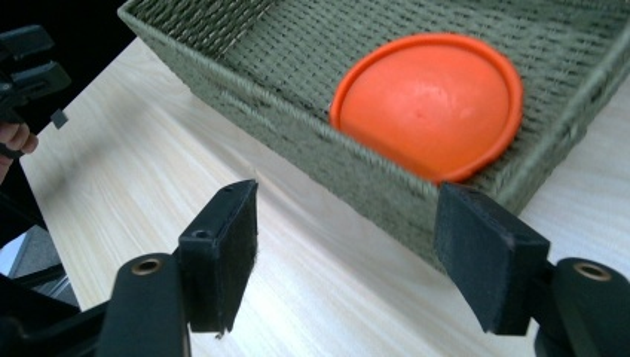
In camera coordinates, pixel x=241, y=265 has a depth of 8.4 cm.
Ranking pixel x=113, y=156 and pixel x=384, y=299 by depth, the farther comes out as pixel x=113, y=156.
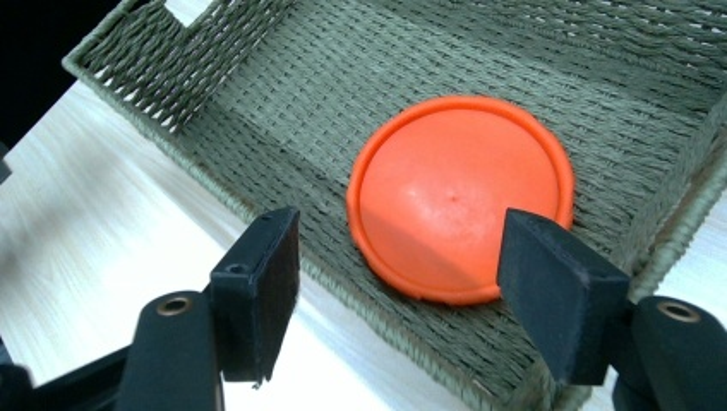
In camera coordinates, pixel x=580, y=338 has a depth of 7.0 cm.
Ranking pixel x=127, y=252 and pixel x=513, y=17 by depth, the farther comes out as pixel x=127, y=252.
